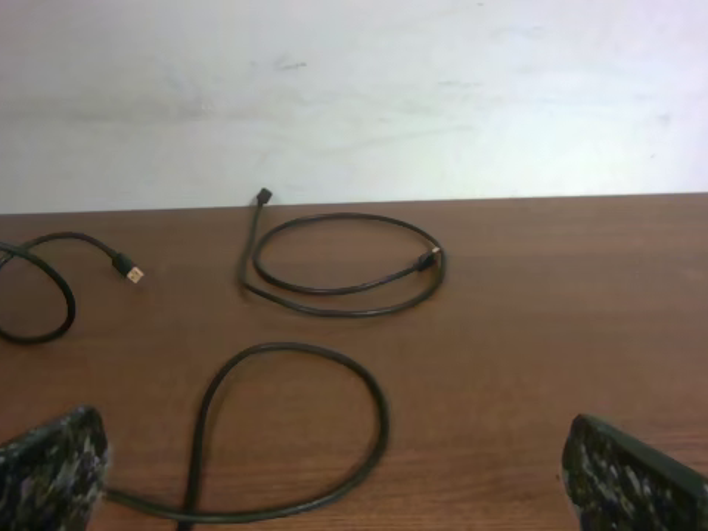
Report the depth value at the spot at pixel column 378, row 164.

23.7 inches

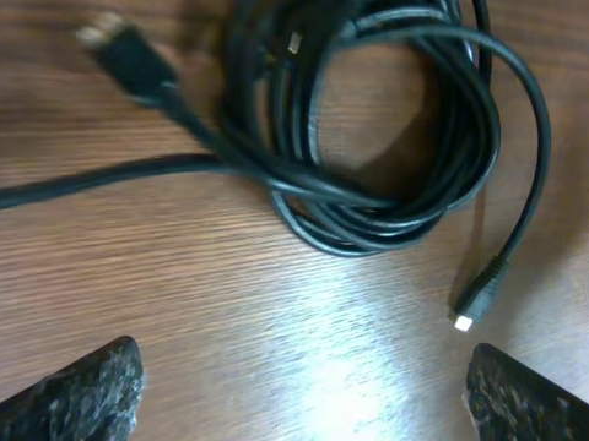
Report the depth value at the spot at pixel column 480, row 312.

8.7 inches

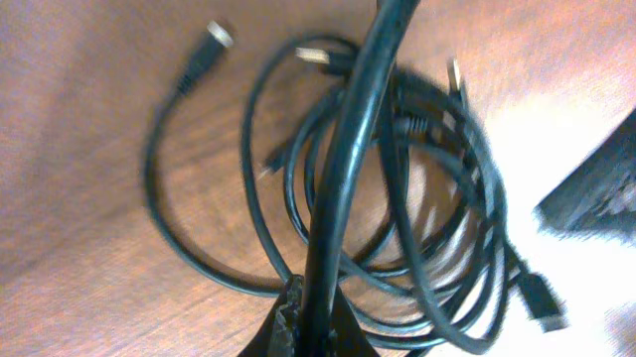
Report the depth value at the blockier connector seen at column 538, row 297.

7.6 inches

